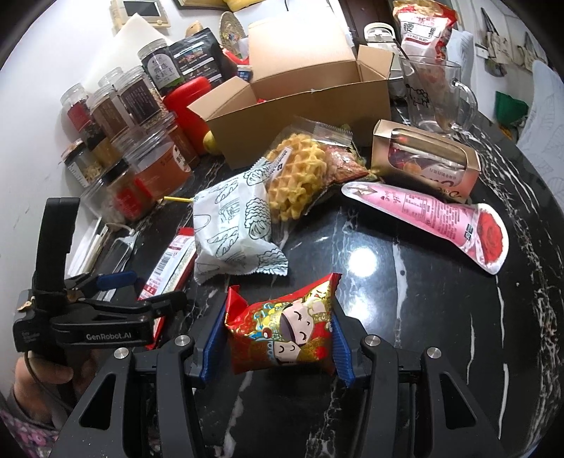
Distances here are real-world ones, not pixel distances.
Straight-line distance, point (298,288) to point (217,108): 11.2 inches.
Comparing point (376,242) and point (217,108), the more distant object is point (217,108).
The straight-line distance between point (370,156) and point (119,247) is 15.1 inches.
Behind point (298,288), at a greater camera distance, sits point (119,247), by 4.8 inches.
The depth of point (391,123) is 6.2 inches.
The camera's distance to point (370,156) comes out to 8.9 inches.
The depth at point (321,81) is 14.0 inches.
